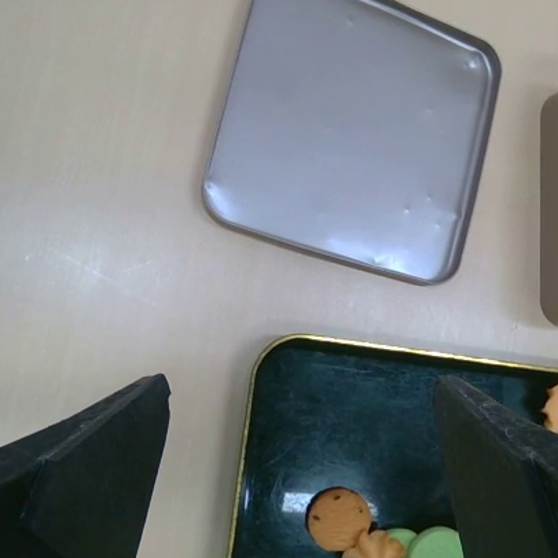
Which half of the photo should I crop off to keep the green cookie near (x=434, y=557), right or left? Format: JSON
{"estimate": "left"}
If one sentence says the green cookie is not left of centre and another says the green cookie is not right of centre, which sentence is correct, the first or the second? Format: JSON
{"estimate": "the first"}
